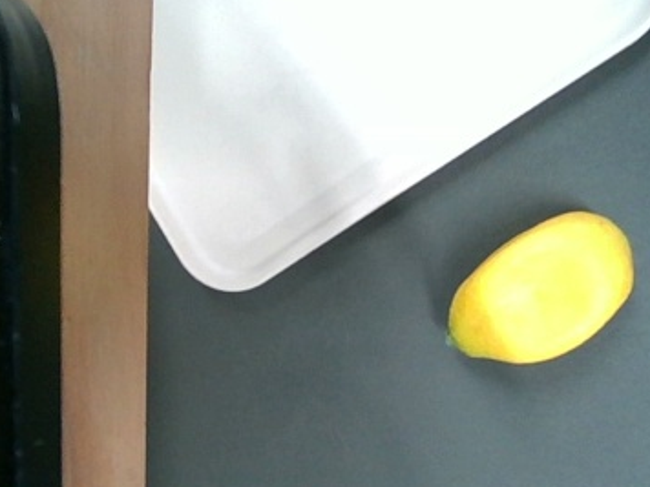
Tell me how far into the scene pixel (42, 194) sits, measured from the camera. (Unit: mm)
106 mm

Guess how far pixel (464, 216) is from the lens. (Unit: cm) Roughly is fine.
35 cm

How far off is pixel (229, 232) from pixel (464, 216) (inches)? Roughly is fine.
5 in

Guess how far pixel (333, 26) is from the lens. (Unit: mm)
353 mm

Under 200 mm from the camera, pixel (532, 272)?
no

